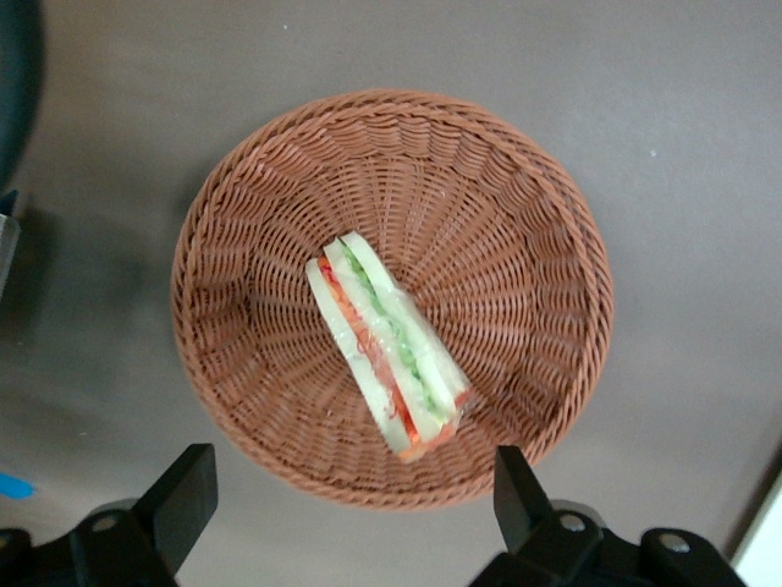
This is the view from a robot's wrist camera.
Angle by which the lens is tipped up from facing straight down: 16 deg
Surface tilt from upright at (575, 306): 28 deg
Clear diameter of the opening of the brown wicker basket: 10.7 inches
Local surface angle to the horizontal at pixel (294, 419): 58 deg
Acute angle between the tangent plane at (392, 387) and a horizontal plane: 41 deg
